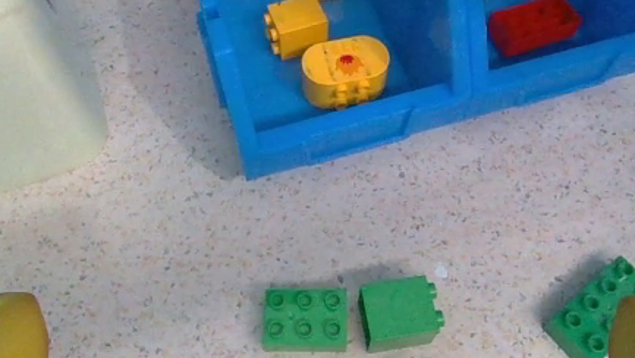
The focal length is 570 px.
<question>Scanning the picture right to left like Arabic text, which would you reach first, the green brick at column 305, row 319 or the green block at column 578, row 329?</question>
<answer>The green block</answer>
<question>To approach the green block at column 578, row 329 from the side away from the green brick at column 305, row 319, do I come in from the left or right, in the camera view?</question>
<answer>Right</answer>
